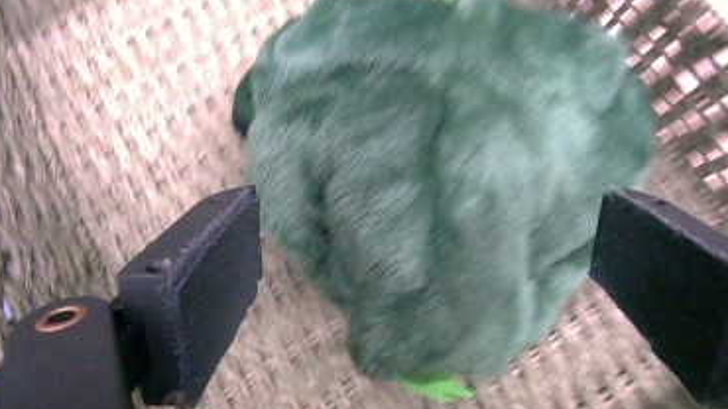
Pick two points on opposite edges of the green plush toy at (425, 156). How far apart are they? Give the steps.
Real size: about 12.5 cm
Edges: (340, 305), (512, 4)
Size in the image = sqrt((512 - 340)^2 + (305 - 4)^2) = 347 px
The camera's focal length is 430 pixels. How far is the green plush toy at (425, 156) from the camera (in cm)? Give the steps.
Depth = focal length * real size / size in the image = 430 * 12.5 / 347 = 15.5 cm
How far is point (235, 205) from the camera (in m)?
0.09
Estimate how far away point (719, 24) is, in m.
0.14
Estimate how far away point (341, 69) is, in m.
0.16
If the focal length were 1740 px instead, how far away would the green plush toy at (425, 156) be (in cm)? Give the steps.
Depth = focal length * real size / size in the image = 1740 * 12.5 / 347 = 62.7 cm
